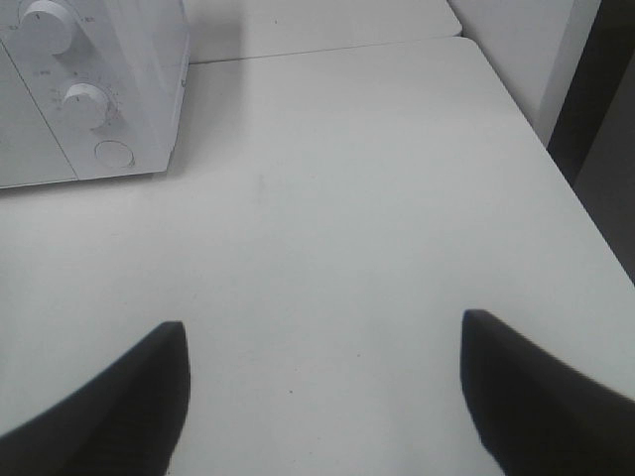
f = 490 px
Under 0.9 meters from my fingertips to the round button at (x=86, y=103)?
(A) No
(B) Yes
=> B
